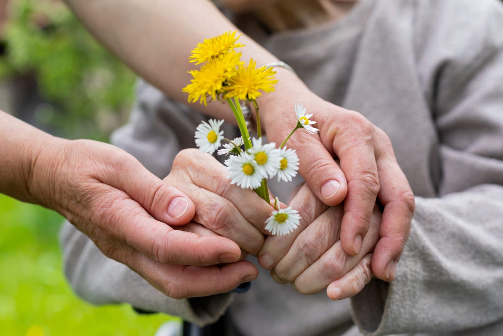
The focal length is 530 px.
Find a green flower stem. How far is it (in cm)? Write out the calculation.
Location: (248, 143)
Endpoints: (234, 98), (269, 203)
Apparent size = sqrt((269 - 234)**2 + (203 - 98)**2) = 111 px
Actual size ~ 8.1 cm
Distance from the camera = focal length * actual size / apparent size = 530 * 8.1 / 111 = 38.7 cm
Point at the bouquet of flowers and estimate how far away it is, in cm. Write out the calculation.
Location: (247, 90)
Endpoints: (209, 38), (289, 230)
Apparent size = sqrt((289 - 209)**2 + (230 - 38)**2) = 208 px
Actual size ~ 14.2 cm
Distance from the camera = focal length * actual size / apparent size = 530 * 14.2 / 208 = 36.2 cm
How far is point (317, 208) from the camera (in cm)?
42.7
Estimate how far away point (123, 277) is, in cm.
55.0
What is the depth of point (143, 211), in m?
0.42
